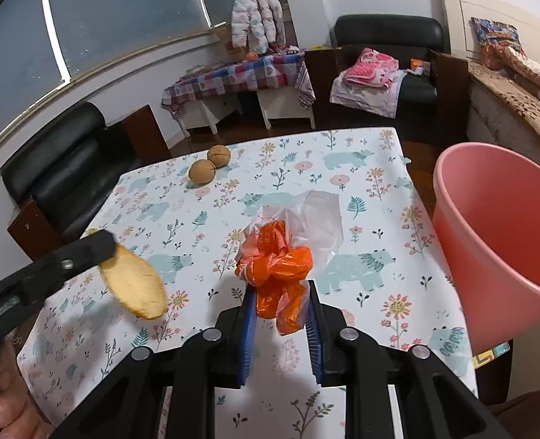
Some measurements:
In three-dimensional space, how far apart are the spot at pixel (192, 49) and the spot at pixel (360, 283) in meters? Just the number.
2.55

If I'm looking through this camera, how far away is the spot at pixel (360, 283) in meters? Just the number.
0.17

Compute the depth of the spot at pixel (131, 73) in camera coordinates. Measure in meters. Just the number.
1.42

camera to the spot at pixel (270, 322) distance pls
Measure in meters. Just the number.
0.17

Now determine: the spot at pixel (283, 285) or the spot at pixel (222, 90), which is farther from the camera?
spot at pixel (222, 90)

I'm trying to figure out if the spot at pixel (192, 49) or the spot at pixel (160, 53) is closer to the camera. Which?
spot at pixel (160, 53)

